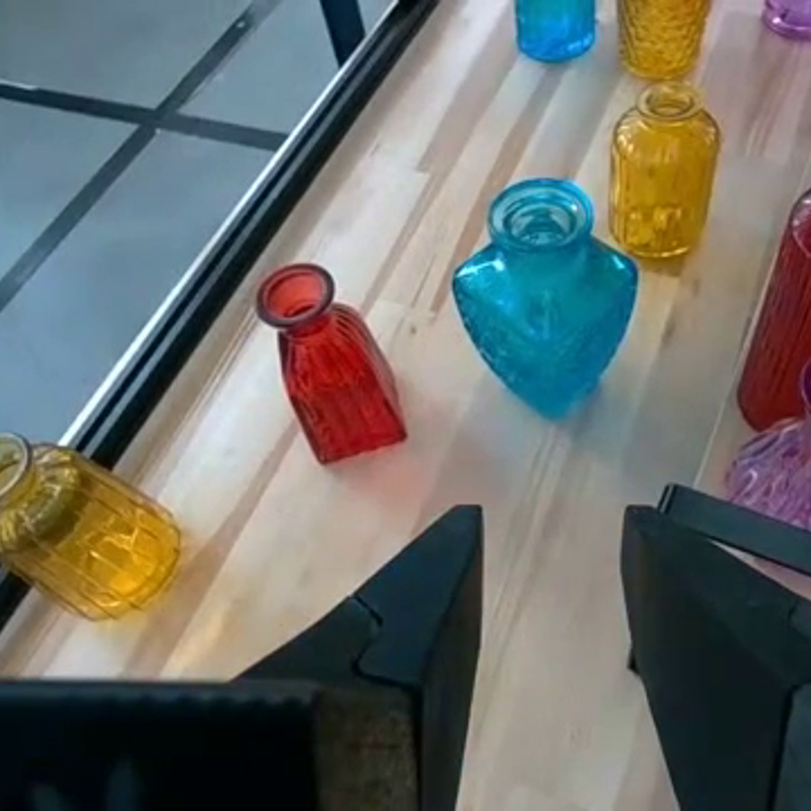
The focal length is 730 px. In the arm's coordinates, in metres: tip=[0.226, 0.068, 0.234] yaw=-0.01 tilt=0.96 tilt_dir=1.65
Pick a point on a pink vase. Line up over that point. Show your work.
Pink vase: pixel (809, 474)
Spot straight below the gripper: (593, 780)
Offset right in the image ≈ 0.083 m
Offset up in the image ≈ 0.079 m
Image right, in the arm's axes = (cos(yaw), sin(yaw)) = (cos(-0.01), sin(-0.01)) = (1.000, -0.010)
Image up, in the arm's axes = (-sin(yaw), cos(yaw)) = (0.010, 1.000)
Move = offset right × image right + offset up × image up = 0.083 × (1.000, -0.010) + 0.079 × (0.010, 1.000) = (0.084, 0.078) m
Goal = tip + move = (0.226, 0.068) + (0.084, 0.078) = (0.310, 0.146) m
Length of the move = √(0.084² + 0.078²) = 0.115 m
Lined up before moving (within 0.02 m)? 0.115 ≥ 0.02, so no
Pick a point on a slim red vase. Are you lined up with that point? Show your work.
Slim red vase: pixel (339, 375)
Spot straight below the gripper: (593, 780)
Offset right in the image ≈ -0.111 m
Offset up in the image ≈ 0.171 m
Image right, in the arm's axes = (cos(yaw), sin(yaw)) = (cos(-0.01), sin(-0.01)) = (1.000, -0.010)
Image up, in the arm's axes = (-sin(yaw), cos(yaw)) = (0.010, 1.000)
Move = offset right × image right + offset up × image up = -0.111 × (1.000, -0.010) + 0.171 × (0.010, 1.000) = (-0.109, 0.172) m
Goal = tip + move = (0.226, 0.068) + (-0.109, 0.172) = (0.117, 0.240) m
Length of the move = √((-0.109)² + 0.172²) = 0.204 m
Lined up (within 0.02 m)? 0.204 ≥ 0.02, so no
